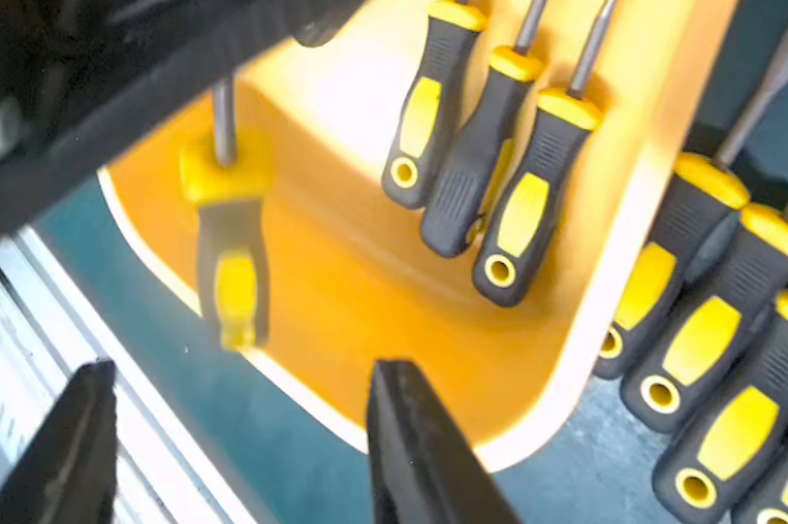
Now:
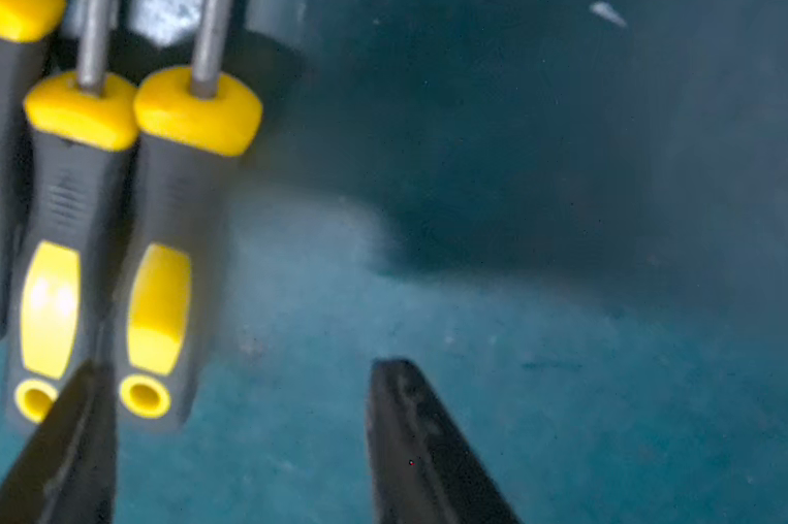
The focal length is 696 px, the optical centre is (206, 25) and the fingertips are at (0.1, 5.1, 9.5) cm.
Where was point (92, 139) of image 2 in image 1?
out of view
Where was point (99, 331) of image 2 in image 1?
[766, 465]
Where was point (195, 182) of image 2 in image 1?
out of view
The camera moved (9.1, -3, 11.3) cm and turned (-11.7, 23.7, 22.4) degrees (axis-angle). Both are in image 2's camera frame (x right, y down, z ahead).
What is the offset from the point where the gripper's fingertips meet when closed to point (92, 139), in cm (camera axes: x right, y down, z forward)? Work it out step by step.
Same point in image 1: out of view, so can't triangulate
Estimated depth ≈ 9.8 cm
Right of the camera = (x − centre x) × depth ÷ focal length = (92 − 206) × 9.8 ÷ 696 = -1.6 cm
Down from the camera = (y − centre y) × depth ÷ focal length = (139 − 25) × 9.8 ÷ 696 = 1.6 cm
From the fingertips = (right, down, depth) − fingertips = (-1.6, 1.6, 9.8) − (0.1, 5.1, 9.5) = (-1.7, -3.5, 0.3) cm
Between the fingers? no
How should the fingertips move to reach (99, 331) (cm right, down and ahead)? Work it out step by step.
Same point in image 1: (766, 465)
Lens distortion: small
Without the rotation = (766, 465) rotated by (11.7, -23.7, -22.4) degrees = (442, 92)
Parallax in x = 442 − 99 = 343 px
Pixels from centre = 442 − 206 = 236 px
Depth = (focal length × move right − pixels from centre × move ahead) ÷ parallax = (696 × 9.1 − 236 × 11.3) ÷ 343 = (6333.6 − 2666.8) ÷ 343 = 3666.8 ÷ 343 = 10.7 cm
Right of the camera ≈ -1.6 cm
Down from the camera ≈ 4.4 cm
From the fingertips = (right, down, depth) − fingertips = (-1.6, 4.4, 10.7) − (0.1, 5.1, 9.5) = (-1.7, -0.7, 1.2) cm
Between the fingers? maybe
